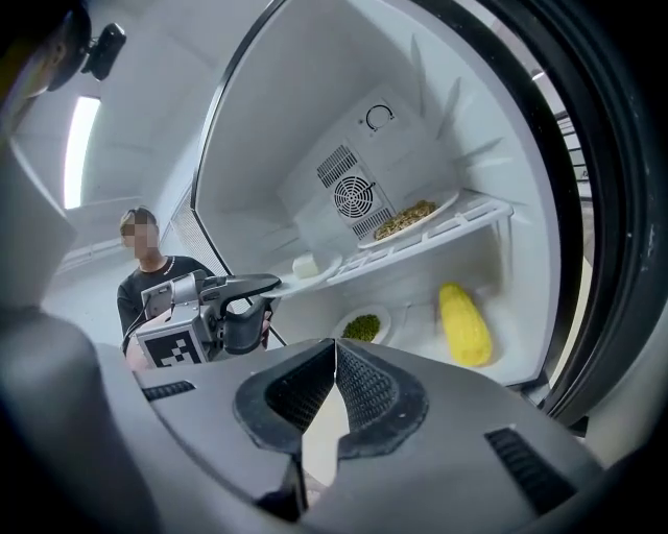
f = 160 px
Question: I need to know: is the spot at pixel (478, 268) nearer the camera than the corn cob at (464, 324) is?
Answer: No.

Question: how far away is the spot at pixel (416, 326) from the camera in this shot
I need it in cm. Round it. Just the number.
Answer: 24

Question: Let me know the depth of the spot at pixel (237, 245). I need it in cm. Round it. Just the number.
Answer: 27

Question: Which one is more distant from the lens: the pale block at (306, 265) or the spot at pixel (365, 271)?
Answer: pale block at (306, 265)

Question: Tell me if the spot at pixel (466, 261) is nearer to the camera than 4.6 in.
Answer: No.

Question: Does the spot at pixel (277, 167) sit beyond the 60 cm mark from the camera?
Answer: No.

